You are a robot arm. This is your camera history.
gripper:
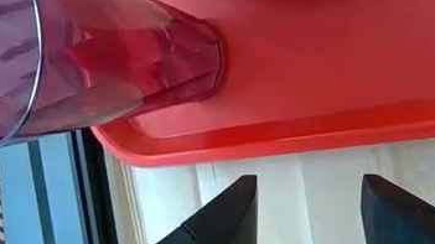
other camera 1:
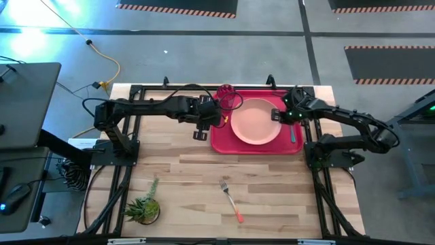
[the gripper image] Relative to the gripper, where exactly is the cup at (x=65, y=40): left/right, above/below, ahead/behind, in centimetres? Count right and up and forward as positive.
[-9, 3, 6]
